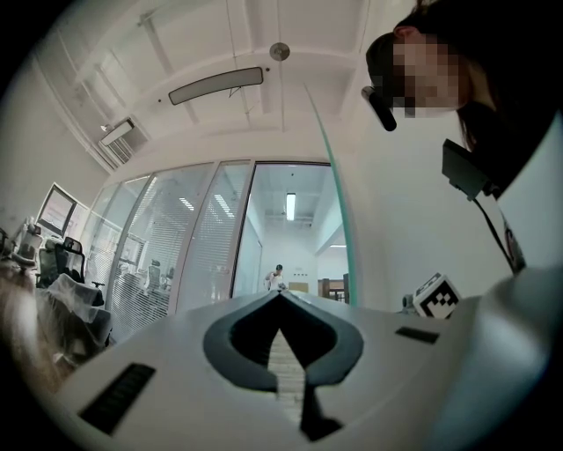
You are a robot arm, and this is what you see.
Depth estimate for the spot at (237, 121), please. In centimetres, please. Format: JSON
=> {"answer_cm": 190.1}
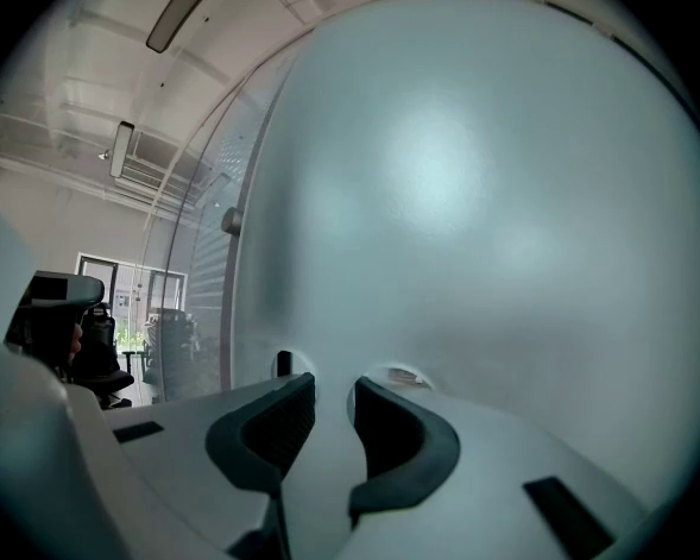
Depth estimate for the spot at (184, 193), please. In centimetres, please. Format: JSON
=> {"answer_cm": 41.0}
